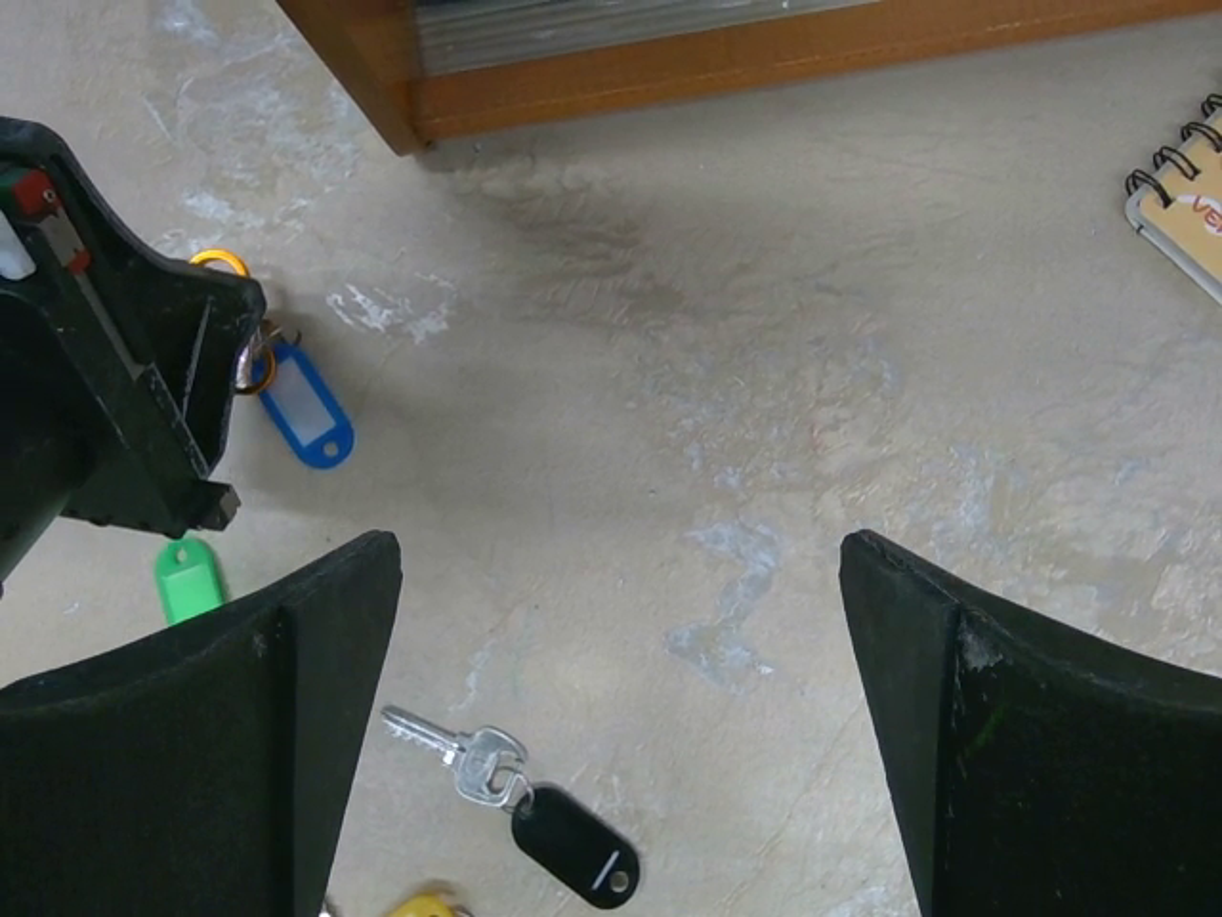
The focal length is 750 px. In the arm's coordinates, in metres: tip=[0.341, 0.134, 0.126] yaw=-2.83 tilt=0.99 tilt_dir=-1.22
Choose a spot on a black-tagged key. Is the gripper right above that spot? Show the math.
Black-tagged key: at (562, 835)
Going straight down, the gripper lands at: (643, 545)
Offset right in the picture ≈ -0.028 m
Offset up in the picture ≈ -0.098 m
Picture right, in the arm's axes = (cos(yaw), sin(yaw)) = (cos(-2.83), sin(-2.83)) = (-0.952, -0.307)
Picture up, in the arm's axes = (-sin(yaw), cos(yaw)) = (0.307, -0.952)
Move = offset right × picture right + offset up × picture up = -0.028 × (-0.952, -0.307) + (-0.098) × (0.307, -0.952) = (-0.003, 0.102) m
New position = tip + move = (0.341, 0.134) + (-0.003, 0.102) = (0.338, 0.236) m
Length of the move = √((-0.003)² + 0.102²) = 0.102 m
Lined up (within 0.02 m)? 0.102 ≥ 0.02, so no
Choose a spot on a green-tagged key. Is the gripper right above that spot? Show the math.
Green-tagged key: at (188, 581)
Going straight down, the gripper lands at: (643, 545)
Offset right in the picture ≈ -0.163 m
Offset up in the picture ≈ -0.013 m
Picture right, in the arm's axes = (cos(yaw), sin(yaw)) = (cos(-2.83), sin(-2.83)) = (-0.952, -0.307)
Picture up, in the arm's axes = (-sin(yaw), cos(yaw)) = (0.307, -0.952)
Move = offset right × picture right + offset up × picture up = -0.163 × (-0.952, -0.307) + (-0.013) × (0.307, -0.952) = (0.151, 0.062) m
New position = tip + move = (0.341, 0.134) + (0.151, 0.062) = (0.492, 0.196) m
Length of the move = √(0.151² + 0.062²) = 0.163 m
Lined up (within 0.02 m)? 0.163 ≥ 0.02, so no
